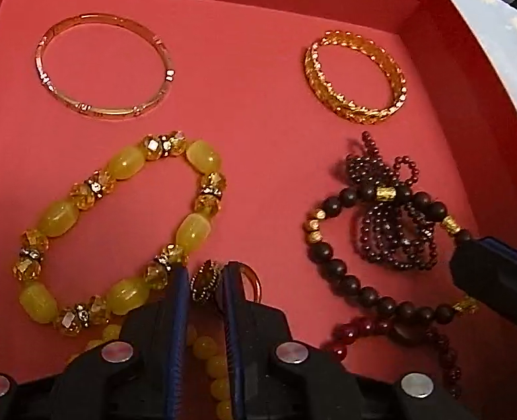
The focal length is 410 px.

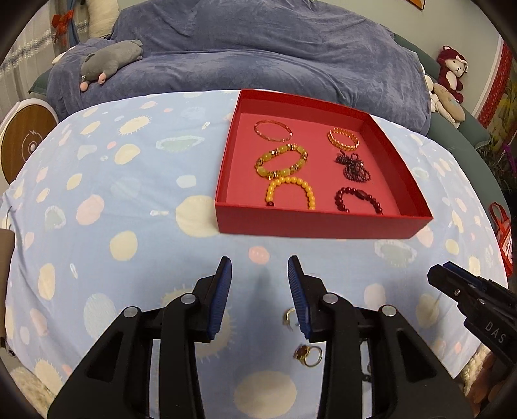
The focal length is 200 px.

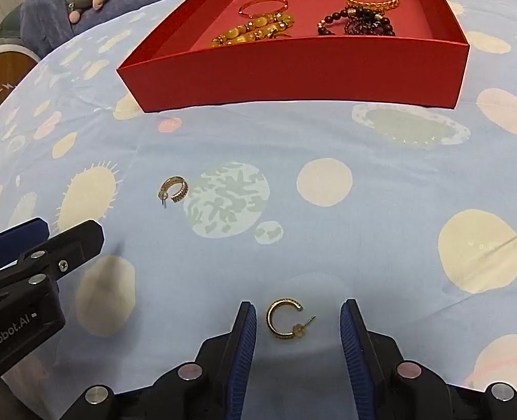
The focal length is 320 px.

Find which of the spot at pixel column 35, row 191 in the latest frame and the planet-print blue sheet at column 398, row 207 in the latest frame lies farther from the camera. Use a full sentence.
Between the planet-print blue sheet at column 398, row 207 in the latest frame and the spot at pixel column 35, row 191 in the latest frame, the one that lies farther from the camera is the spot at pixel column 35, row 191 in the latest frame.
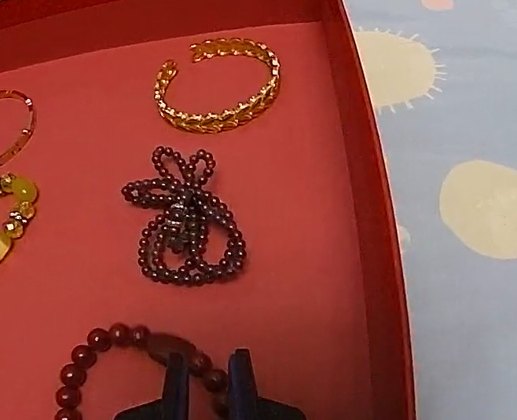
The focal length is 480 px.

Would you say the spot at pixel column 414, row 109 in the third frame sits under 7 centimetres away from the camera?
no
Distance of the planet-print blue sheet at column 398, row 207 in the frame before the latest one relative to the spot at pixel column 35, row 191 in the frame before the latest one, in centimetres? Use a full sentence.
Measured point to point, the spot at pixel column 35, row 191 in the frame before the latest one and the planet-print blue sheet at column 398, row 207 in the frame before the latest one are 30 centimetres apart.
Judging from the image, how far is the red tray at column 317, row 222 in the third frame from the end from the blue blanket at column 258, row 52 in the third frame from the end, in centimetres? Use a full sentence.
The distance from the red tray at column 317, row 222 in the third frame from the end to the blue blanket at column 258, row 52 in the third frame from the end is 108 centimetres.
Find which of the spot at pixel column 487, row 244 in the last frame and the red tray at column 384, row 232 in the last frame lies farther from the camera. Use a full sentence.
Ranking the spot at pixel column 487, row 244 in the last frame and the red tray at column 384, row 232 in the last frame by depth, the farther comes out as the spot at pixel column 487, row 244 in the last frame.
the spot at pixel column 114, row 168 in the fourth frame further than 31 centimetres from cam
no
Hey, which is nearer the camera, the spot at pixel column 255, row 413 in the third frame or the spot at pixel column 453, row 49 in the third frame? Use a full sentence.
Comparing the spot at pixel column 255, row 413 in the third frame and the spot at pixel column 453, row 49 in the third frame, the smaller distance from the camera belongs to the spot at pixel column 255, row 413 in the third frame.
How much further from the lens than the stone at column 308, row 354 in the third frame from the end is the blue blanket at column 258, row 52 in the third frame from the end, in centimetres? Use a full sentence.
Along the optical axis, the blue blanket at column 258, row 52 in the third frame from the end is offset behind the stone at column 308, row 354 in the third frame from the end by 69 centimetres.
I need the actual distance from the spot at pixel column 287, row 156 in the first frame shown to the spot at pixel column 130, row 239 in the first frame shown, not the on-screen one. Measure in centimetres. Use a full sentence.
The real-world distance between the spot at pixel column 287, row 156 in the first frame shown and the spot at pixel column 130, row 239 in the first frame shown is approximately 7 centimetres.
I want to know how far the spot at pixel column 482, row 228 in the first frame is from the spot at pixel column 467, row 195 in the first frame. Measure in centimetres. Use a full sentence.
The spot at pixel column 482, row 228 in the first frame and the spot at pixel column 467, row 195 in the first frame sit about 2 centimetres from each other.
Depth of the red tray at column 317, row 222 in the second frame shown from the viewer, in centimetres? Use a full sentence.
The red tray at column 317, row 222 in the second frame shown lies at roughly 17 centimetres from the camera.
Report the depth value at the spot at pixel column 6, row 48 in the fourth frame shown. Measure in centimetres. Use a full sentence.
The depth of the spot at pixel column 6, row 48 in the fourth frame shown is 24 centimetres.
